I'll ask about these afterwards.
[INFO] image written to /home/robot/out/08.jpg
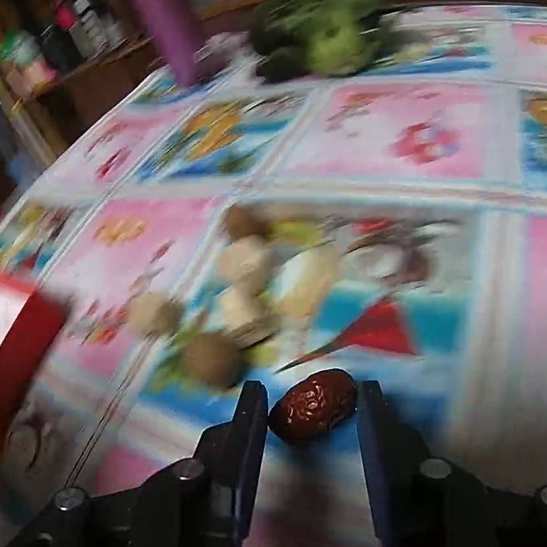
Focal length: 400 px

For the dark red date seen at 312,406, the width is 1.8 cm.
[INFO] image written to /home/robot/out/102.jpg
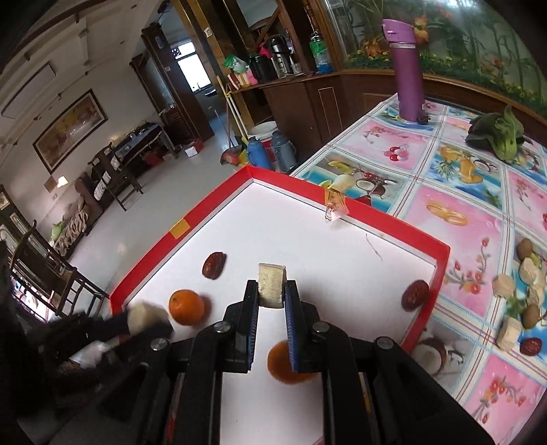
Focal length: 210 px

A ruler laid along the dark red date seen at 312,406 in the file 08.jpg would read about 3.0 cm.
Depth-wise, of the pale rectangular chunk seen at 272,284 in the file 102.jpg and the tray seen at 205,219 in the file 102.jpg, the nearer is the pale rectangular chunk.
